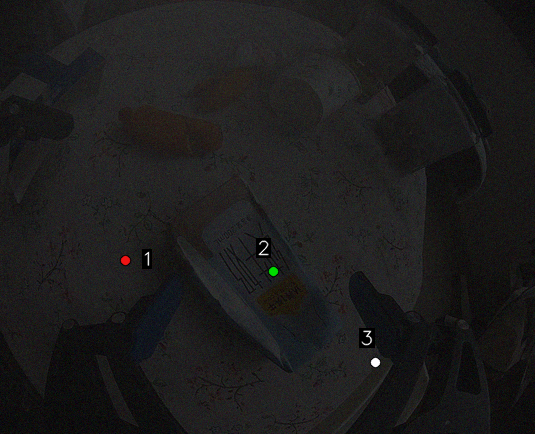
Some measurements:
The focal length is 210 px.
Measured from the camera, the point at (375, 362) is 6.6 inches away.
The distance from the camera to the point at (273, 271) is 4.6 inches.
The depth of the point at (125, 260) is 4.4 inches.
